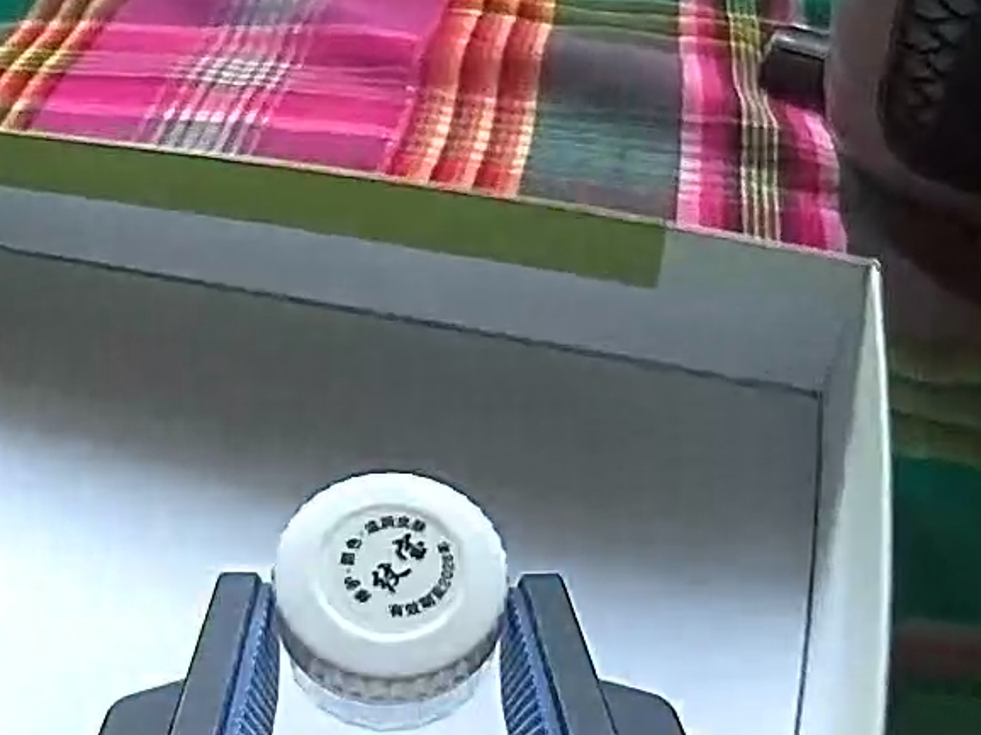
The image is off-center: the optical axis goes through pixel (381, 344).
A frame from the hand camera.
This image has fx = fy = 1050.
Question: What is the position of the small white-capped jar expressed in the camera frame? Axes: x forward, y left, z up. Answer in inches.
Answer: (4.5, -0.1, -1.1)

